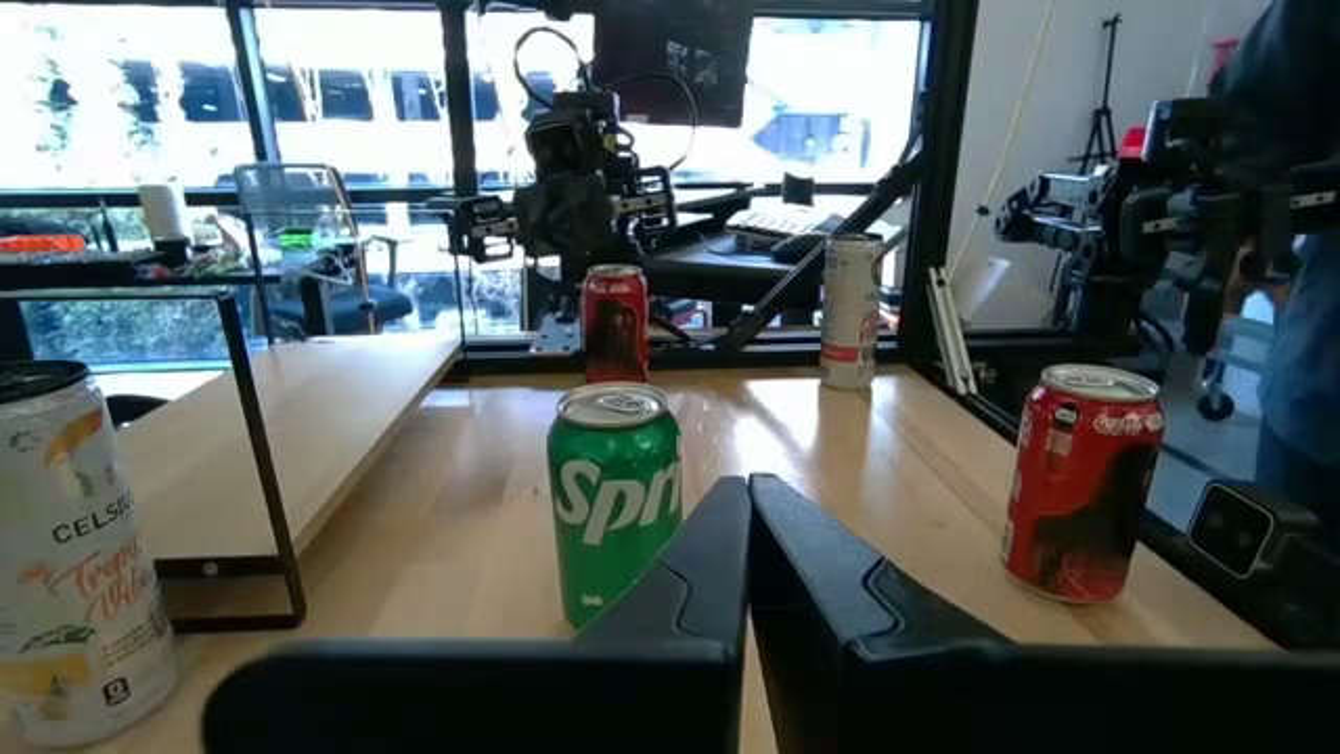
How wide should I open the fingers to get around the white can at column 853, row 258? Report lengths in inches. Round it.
The white can at column 853, row 258 measures 2 inches across.
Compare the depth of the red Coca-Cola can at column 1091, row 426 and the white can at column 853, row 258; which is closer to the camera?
When the red Coca-Cola can at column 1091, row 426 and the white can at column 853, row 258 are compared by distance to the camera, the closer is the red Coca-Cola can.
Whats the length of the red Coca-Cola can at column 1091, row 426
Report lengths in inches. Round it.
Physically, the red Coca-Cola can at column 1091, row 426 is about 5 inches in length.
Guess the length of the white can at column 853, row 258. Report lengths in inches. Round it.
End to end, the white can at column 853, row 258 spans about 6 inches.
